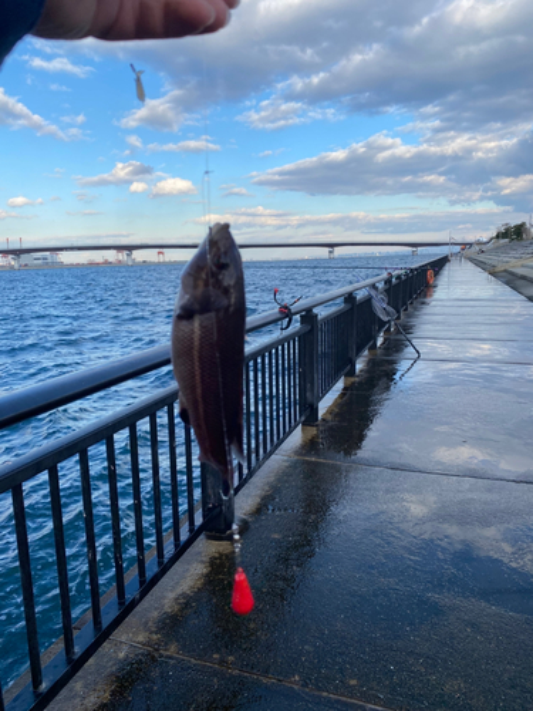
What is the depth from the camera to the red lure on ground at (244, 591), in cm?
169.8
